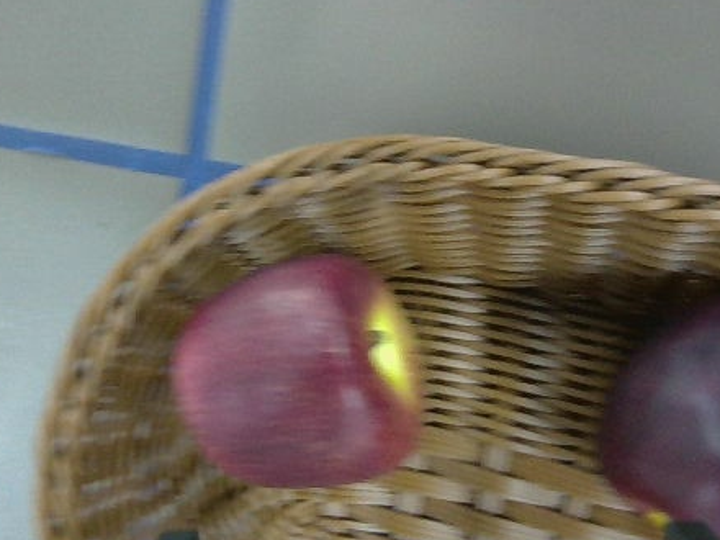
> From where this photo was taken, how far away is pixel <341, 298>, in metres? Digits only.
0.245
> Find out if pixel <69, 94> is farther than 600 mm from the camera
Nope.
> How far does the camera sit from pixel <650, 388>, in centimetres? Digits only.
24.7
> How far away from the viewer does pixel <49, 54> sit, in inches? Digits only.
13.3
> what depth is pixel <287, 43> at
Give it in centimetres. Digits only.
32.2
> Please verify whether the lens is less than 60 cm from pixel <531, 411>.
Yep.
